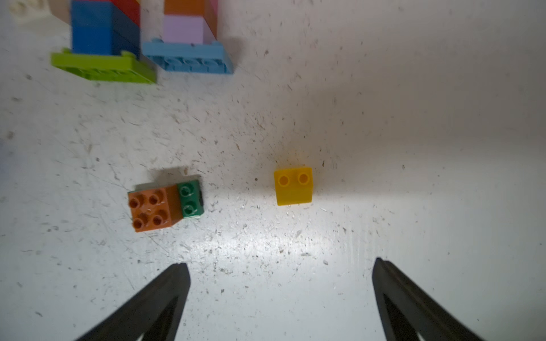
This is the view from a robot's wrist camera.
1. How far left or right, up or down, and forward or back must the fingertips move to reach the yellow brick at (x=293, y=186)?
right: 1.2 centimetres; up: 0.4 centimetres; forward: 7.1 centimetres
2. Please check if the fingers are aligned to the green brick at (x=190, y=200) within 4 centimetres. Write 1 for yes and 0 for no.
0
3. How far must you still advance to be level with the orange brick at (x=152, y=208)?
approximately 6.3 centimetres
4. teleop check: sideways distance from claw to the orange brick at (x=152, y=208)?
left: 10.4 centimetres
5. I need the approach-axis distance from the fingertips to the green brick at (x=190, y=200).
approximately 8.1 centimetres
